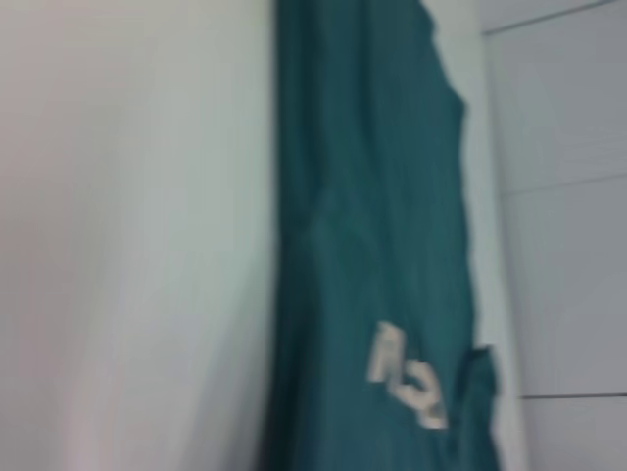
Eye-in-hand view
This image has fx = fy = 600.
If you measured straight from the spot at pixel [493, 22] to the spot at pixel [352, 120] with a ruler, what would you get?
971 millimetres

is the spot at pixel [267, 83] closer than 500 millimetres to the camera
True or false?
true

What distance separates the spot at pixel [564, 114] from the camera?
1134 millimetres

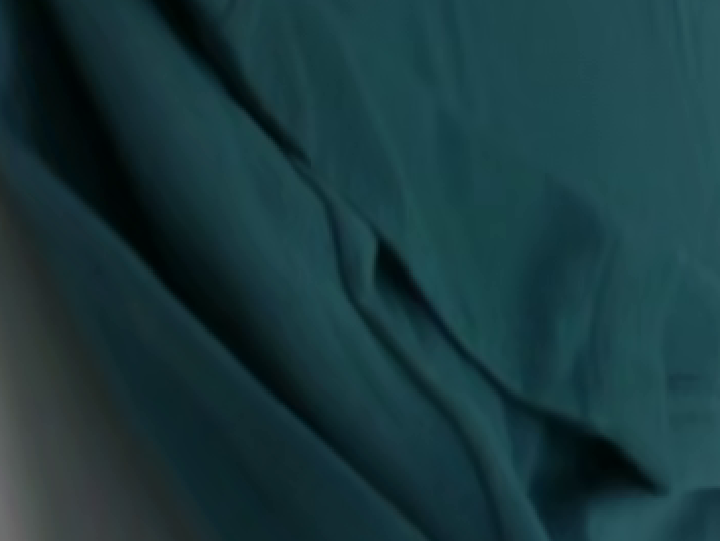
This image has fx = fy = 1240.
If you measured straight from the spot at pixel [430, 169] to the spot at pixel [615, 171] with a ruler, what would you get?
118 millimetres

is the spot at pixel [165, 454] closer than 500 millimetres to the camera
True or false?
true

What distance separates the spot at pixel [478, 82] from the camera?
362 millimetres

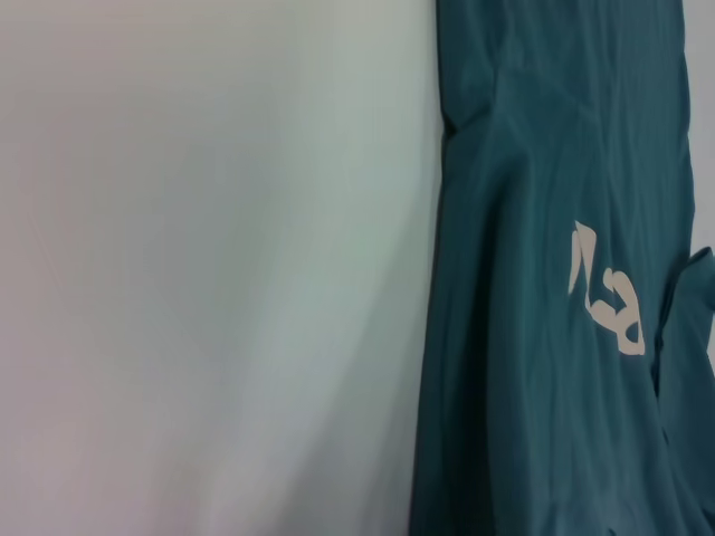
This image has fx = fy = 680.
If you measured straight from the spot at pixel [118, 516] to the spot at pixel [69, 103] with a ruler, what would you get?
79 millimetres

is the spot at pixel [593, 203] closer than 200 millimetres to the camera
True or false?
false

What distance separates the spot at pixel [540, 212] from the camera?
314 millimetres

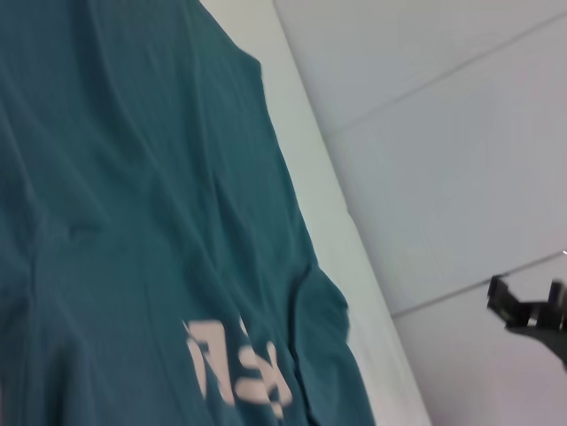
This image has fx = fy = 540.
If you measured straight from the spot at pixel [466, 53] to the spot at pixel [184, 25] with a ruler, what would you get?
599 millimetres

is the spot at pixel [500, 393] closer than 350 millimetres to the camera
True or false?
false

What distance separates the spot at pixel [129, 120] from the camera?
345 millimetres

